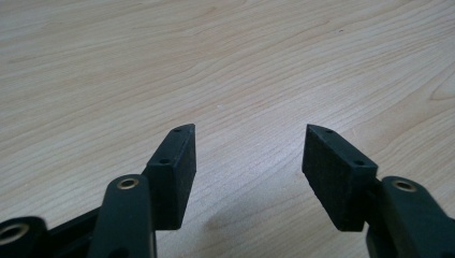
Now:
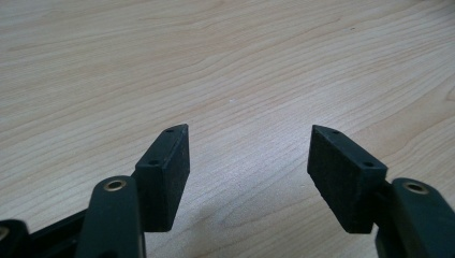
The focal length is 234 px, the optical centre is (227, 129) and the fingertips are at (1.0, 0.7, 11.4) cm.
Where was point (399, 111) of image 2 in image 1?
[383, 111]
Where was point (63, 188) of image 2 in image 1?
[58, 194]
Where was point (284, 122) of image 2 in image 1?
[270, 125]
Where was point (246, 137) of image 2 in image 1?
[232, 141]
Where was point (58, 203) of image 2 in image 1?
[53, 208]
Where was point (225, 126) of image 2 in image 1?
[213, 131]
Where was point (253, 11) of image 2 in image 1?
[244, 16]
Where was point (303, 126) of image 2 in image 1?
[287, 129]
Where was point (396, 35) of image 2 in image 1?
[384, 36]
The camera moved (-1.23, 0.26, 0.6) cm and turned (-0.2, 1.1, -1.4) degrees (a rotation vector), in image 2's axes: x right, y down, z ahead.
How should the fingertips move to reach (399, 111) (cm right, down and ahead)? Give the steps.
In image 1: (383, 111)
Lens distortion: small
Corrected for the turn = (383, 111) rotated by (0.2, -1.1, 1.4) degrees = (377, 114)
Parallax in x = 377 - 399 = -22 px
Pixels from centre = 377 - 227 = 150 px
Depth = (focal length · move right - pixels from centre · move ahead) / parallax = (234 · (-1.23) - 150 · 0.6) / (-22) = (-287.82 - 90) / (-22) = -377.82 / (-22) = 17.2 cm
Right of the camera ≈ 12.8 cm
Down from the camera ≈ -1.3 cm
Offset = (right, down, depth) - fingertips = (12.8, -1.3, 17.2) - (1.0, 0.7, 11.4) = (11.8, -2.0, 5.8) cm
If I closed now, would that point be between the fingertips? no
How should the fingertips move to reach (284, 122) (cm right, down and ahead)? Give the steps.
In image 1: (270, 125)
Lens distortion: small
Corrected for the turn = (270, 125) rotated by (0.2, -1.1, 1.4) degrees = (265, 125)
Parallax in x = 265 - 284 = -19 px
Pixels from centre = 265 - 227 = 38 px
Depth = (focal length · move right - pixels from centre · move ahead) / parallax = (234 · (-1.23) - 38 · 0.6) / (-19) = (-287.82 - 22.8) / (-19) = -310.62 / (-19) = 16.3 cm
Right of the camera = (x - centre x) · depth / focal length = (284 - 227) · 16.3 / 234 = 4.0 cm
Down from the camera = (y - centre y) · depth / focal length = (122 - 129) · 16.3 / 234 = -0.5 cm
Offset = (right, down, depth) - fingertips = (4.0, -0.5, 16.3) - (1.0, 0.7, 11.4) = (3.0, -1.2, 4.9) cm
If I closed now, would that point be between the fingertips? no
